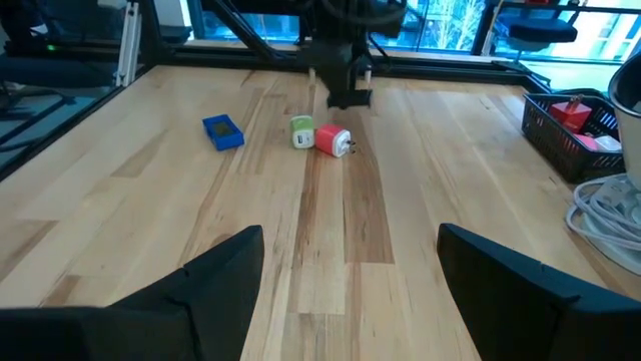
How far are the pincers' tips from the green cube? Roughly 30.4 cm.
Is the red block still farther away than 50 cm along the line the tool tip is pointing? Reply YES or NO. NO.
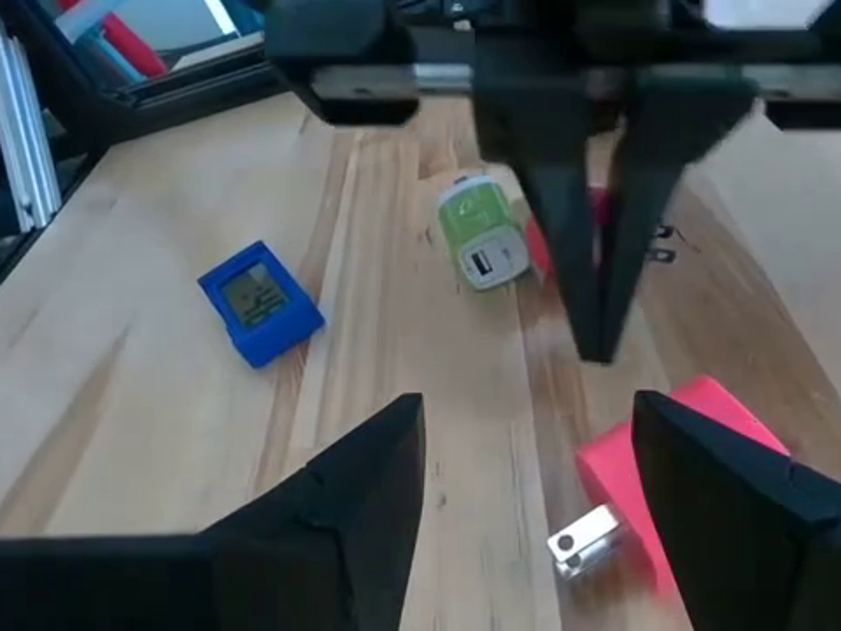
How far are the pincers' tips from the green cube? Roughly 11.2 cm.
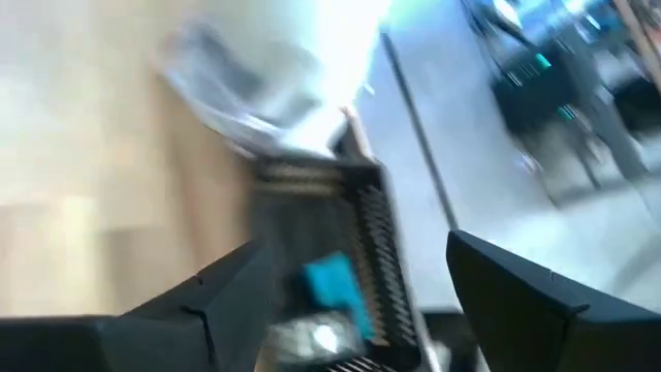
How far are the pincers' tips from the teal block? Roughly 13.8 cm.
